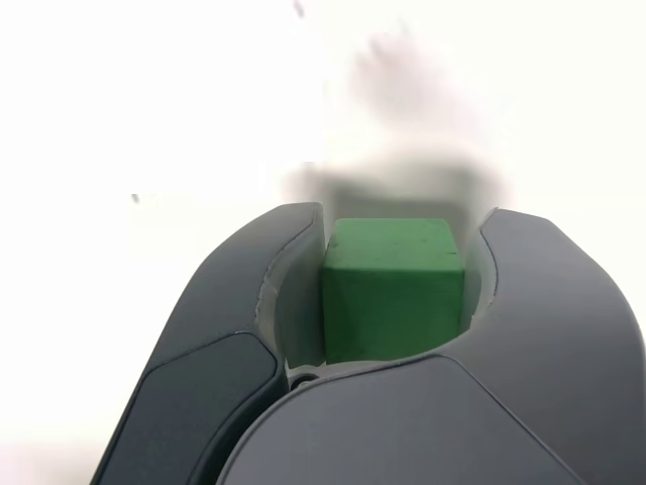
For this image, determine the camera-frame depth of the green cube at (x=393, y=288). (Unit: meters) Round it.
0.11m

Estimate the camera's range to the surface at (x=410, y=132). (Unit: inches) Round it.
7in

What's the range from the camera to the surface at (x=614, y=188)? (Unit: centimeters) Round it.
17cm

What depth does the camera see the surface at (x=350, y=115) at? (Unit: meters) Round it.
0.17m

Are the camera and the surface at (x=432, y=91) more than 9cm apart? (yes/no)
yes

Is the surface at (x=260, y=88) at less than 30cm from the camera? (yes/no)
yes

